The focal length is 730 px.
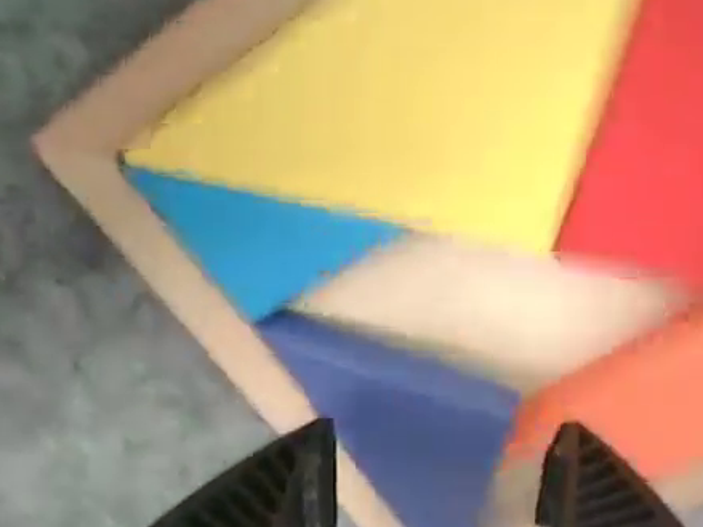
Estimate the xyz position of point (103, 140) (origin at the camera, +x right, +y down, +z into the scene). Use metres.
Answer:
(-0.041, -0.020, 0.122)

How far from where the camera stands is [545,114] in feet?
0.380

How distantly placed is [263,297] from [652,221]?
0.069 meters

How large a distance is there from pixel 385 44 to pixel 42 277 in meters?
0.083

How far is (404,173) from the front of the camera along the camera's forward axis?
121mm

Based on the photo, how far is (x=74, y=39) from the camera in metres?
0.120

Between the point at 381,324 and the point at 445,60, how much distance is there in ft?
0.175

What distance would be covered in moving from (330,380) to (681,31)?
84 millimetres

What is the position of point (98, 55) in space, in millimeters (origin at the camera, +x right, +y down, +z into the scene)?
(-42, -34, 122)

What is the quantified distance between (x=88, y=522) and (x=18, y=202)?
0.293ft

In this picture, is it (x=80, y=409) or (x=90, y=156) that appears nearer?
(x=90, y=156)

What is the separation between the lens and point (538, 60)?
0.112 m

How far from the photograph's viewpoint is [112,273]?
14.4cm

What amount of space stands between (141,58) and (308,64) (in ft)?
0.085

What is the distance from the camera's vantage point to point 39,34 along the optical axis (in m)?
0.120

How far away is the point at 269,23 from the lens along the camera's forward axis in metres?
0.113

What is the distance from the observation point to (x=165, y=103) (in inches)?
4.69

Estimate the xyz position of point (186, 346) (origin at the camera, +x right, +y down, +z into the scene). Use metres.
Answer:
(-0.035, 0.018, 0.152)

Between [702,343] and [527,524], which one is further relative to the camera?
[527,524]

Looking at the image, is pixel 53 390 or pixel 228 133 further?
pixel 53 390

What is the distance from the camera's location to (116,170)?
0.125 m
